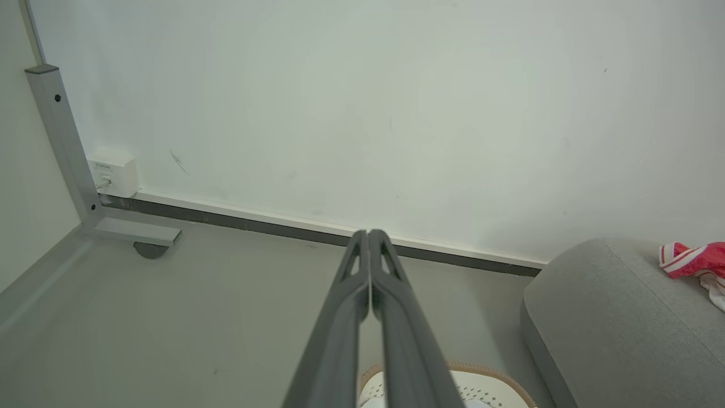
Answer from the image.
Input: Need to know if the spot at (276, 223) is further from the camera than the spot at (482, 392). Reply YES or NO.
Output: YES
Input: In this picture, how far from the camera is the spot at (173, 315), in mm? Tell me briefly.
Output: Roughly 528mm.
Input: Need depth of the spot at (141, 133) from the camera. Measure in mm. Answer in a sentence.
Output: I'd estimate 591mm.
Input: What's the z-distance of the spot at (303, 115) from the camera, in mm? Tell me briefly.
Output: 585mm or so.
Input: From the camera, how far is the spot at (186, 127), in mm? Tell me briefly.
Output: Estimated at 589mm.
